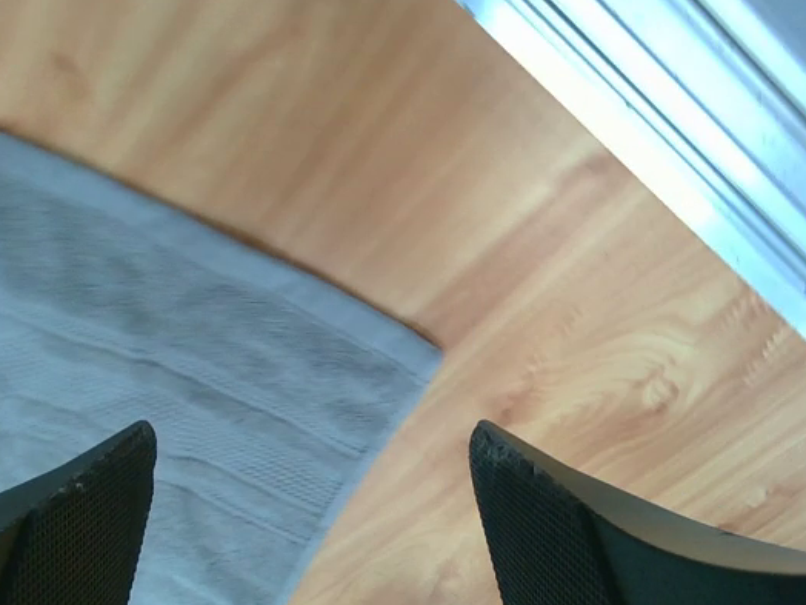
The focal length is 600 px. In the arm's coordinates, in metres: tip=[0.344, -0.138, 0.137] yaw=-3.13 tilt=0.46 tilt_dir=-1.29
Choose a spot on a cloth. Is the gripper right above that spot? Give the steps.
Cloth: at (28, 307)
Going straight down, the gripper lands at: (350, 300)
Offset right in the image ≈ -0.139 m
Offset up in the image ≈ -0.005 m
Image right, in the arm's axes = (cos(yaw), sin(yaw)) = (cos(-3.13), sin(-3.13)) = (-1.000, -0.012)
Image up, in the arm's axes = (-sin(yaw), cos(yaw)) = (0.012, -1.000)
Move = offset right × image right + offset up × image up = -0.139 × (-1.000, -0.012) + (-0.005) × (0.012, -1.000) = (0.139, 0.007) m
Target = tip + move = (0.344, -0.138) + (0.139, 0.007) = (0.483, -0.131) m
Length of the move = √(0.139² + 0.007²) = 0.139 m
Lined up (within 0.02 m)? 0.139 ≥ 0.02, so no
